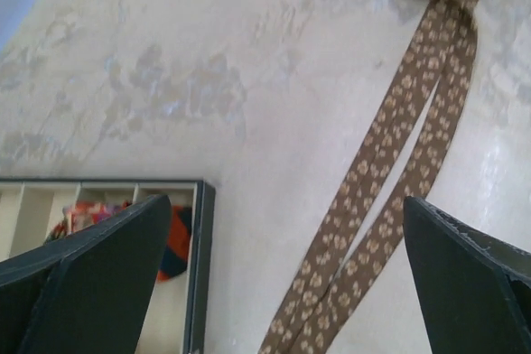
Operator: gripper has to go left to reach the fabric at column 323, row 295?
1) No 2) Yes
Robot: 1
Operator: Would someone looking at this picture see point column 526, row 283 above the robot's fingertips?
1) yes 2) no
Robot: 2
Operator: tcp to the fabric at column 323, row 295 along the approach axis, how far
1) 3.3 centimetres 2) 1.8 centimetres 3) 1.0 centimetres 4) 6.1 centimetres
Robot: 4
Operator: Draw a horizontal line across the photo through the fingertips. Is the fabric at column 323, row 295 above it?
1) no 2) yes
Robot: 1
